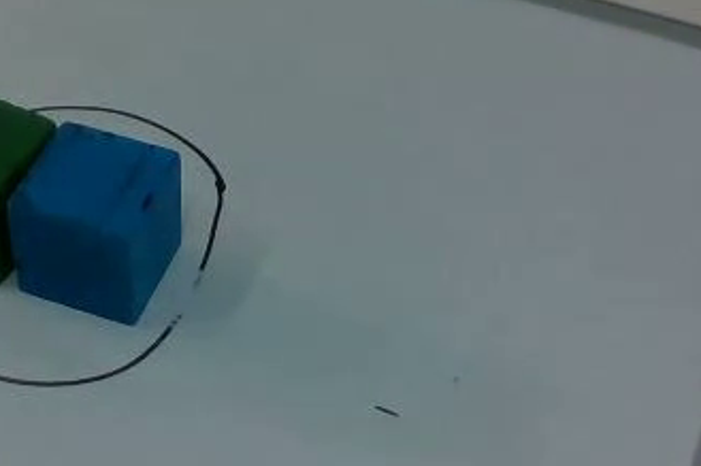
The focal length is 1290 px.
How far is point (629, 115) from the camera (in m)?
0.582
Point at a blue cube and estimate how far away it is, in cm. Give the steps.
Pixel: (92, 213)
Endpoints: (67, 305), (121, 137)
Apparent size = √((121 - 67)² + (305 - 137)²) = 176 px
Real size ≈ 6.7 cm
Distance = focal length × real size / apparent size = 1290 × 6.7 / 176 = 49.1 cm
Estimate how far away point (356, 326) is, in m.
0.499
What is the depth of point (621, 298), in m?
0.510
